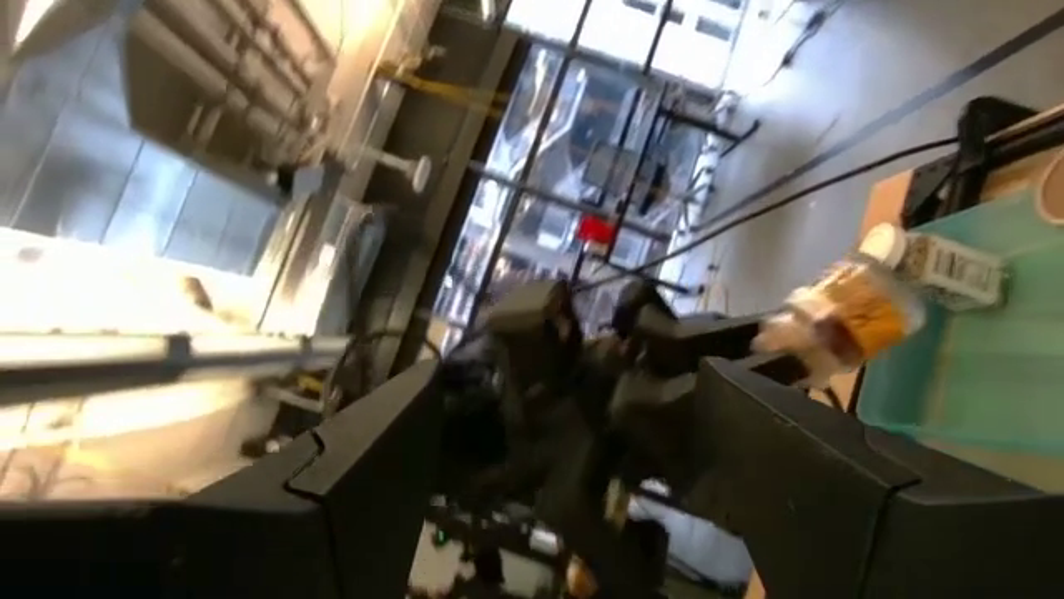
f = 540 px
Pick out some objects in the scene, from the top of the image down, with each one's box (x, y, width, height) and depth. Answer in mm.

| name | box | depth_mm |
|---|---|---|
| green plastic tray | [858, 191, 206, 265] | 439 |
| white labeled bottle | [858, 223, 148, 88] | 443 |

